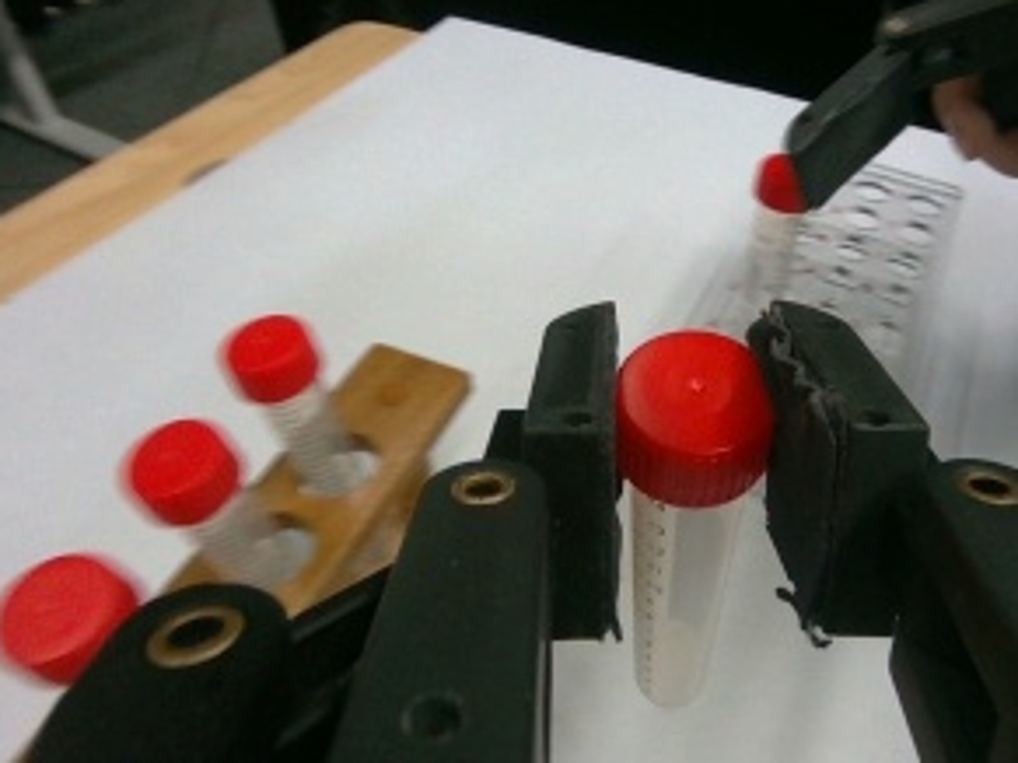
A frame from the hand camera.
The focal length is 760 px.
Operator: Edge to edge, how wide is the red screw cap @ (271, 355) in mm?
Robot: approx. 17 millimeters
